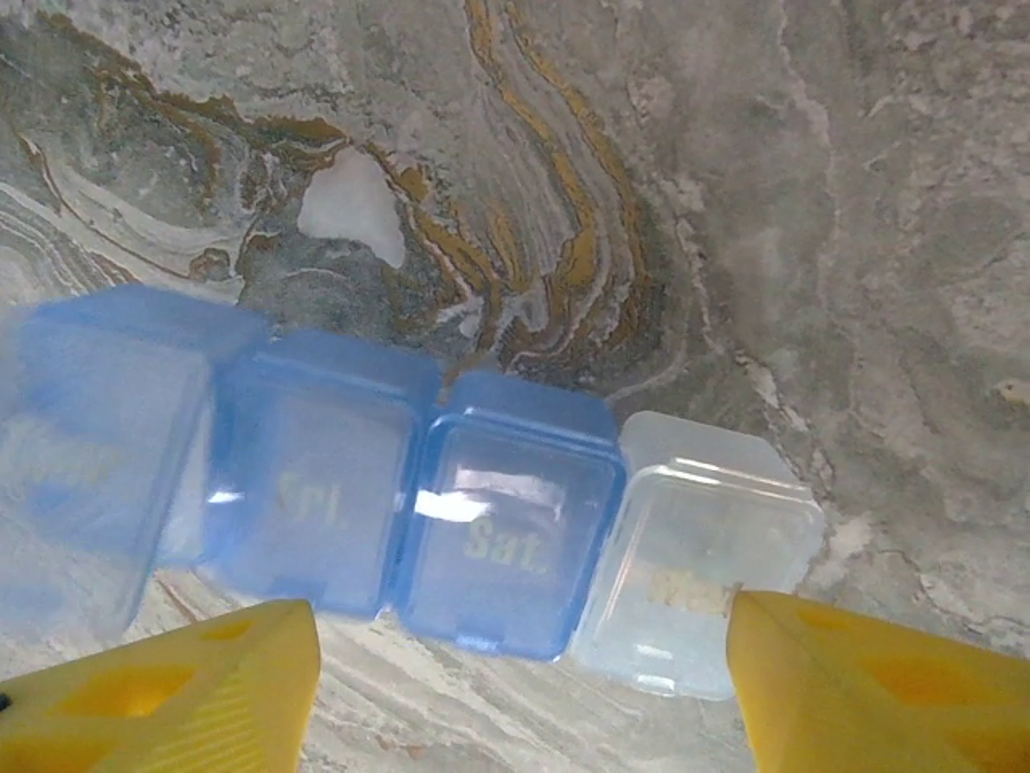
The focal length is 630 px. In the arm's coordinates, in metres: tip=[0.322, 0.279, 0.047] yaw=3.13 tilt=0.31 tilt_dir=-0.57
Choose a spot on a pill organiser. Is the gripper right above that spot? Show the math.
Pill organiser: pixel (424, 503)
Spot straight below the gripper: (525, 621)
Gap right in the picture ≈ -0.013 m
Gap up in the picture ≈ 0.020 m
Picture right, in the arm's axes = (cos(yaw), sin(yaw)) = (cos(3.13), sin(3.13)) = (-1.000, 0.012)
Picture up, in the arm's axes = (-sin(yaw), cos(yaw)) = (-0.012, -1.000)
Move = gap right · picture right + gap up · picture up = -0.013 · (-1.000, 0.012) + 0.020 · (-0.012, -1.000) = (0.013, -0.020) m
Goal = tip + move = (0.322, 0.279) + (0.013, -0.020) = (0.335, 0.259) m
Length of the move = √(0.013² + (-0.020)²) = 0.024 m
Lined up (within 0.02 m)? 0.024 ≥ 0.02, so no
